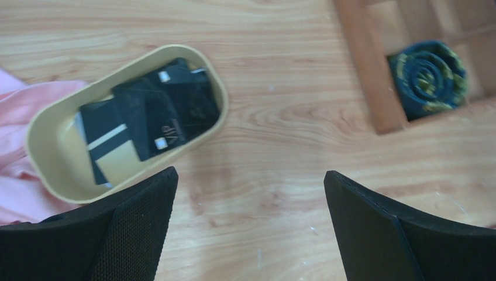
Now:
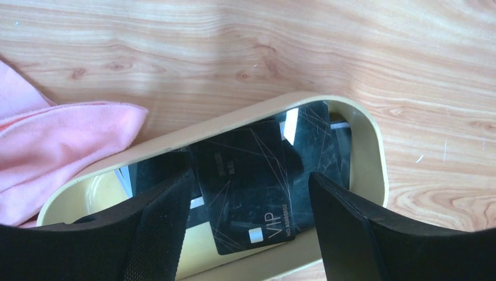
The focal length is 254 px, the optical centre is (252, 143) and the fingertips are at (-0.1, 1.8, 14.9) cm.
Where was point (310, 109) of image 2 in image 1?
[176, 62]
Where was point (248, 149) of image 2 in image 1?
[144, 89]
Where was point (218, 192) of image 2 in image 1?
[132, 118]
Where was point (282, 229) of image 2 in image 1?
[177, 136]
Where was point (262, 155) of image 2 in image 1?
[153, 91]
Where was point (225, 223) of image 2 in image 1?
[139, 138]
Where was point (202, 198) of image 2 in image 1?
[125, 124]
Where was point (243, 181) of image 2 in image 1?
[145, 108]
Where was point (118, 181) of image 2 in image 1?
[78, 130]
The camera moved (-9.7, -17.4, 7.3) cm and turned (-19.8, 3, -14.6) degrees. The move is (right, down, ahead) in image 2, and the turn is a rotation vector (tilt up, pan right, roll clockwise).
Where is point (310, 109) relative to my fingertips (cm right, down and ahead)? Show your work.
Match in image 1: (176, 62)
Lens distortion: small
With the camera's turn undone = (176, 62) rotated by (19.8, -3, 14.6) degrees = (184, -78)
Shift in y = -78 - 109 = -187 px
Pixels from centre = -78 - 143 = -221 px
Depth = (focal length × move down - pixels from centre × move ahead) / shift = (254 × (-17.4) - (-221) × 7.3) / (-187) = (-4419.6 - (-1613.3)) / (-187) = -2806.3 / (-187) = 15.0 cm
Right of the camera = (x - centre x) × depth / focal length = (310 - 252) × 15.0 / 254 = 3.4 cm
Down from the camera = (y - centre y) × depth / focal length = (109 - 143) × 15.0 / 254 = -2.0 cm
Offset = (right, down, depth) - fingertips = (3.4, -2.0, 15.0) - (-0.1, 1.8, 14.9) = (3.5, -3.8, 0.1) cm
Is that point where the fingertips would close? no
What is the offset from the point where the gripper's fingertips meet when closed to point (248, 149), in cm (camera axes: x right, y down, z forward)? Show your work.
Match in image 1: (144, 89)
Lens distortion: small
With the camera's turn undone = (144, 89) rotated by (19.8, -3, 14.6) degrees = (141, -52)
Shift in y = -52 - 149 = -201 px
Pixels from centre = -52 - 143 = -195 px
Depth = (focal length × move down - pixels from centre × move ahead) / shift = (254 × (-17.4) - (-195) × 7.3) / (-201) = (-4419.6 - (-1423.5)) / (-201) = -2996.1 / (-201) = 14.9 cm
Right of the camera = (x - centre x) × depth / focal length = (248 - 252) × 14.9 / 254 = -0.2 cm
Down from the camera = (y - centre y) × depth / focal length = (149 - 143) × 14.9 / 254 = 0.4 cm
Offset = (right, down, depth) - fingertips = (-0.2, 0.4, 14.9) - (-0.1, 1.8, 14.9) = (-0.1, -1.4, 0.0) cm
Is that point where the fingertips would close? maybe
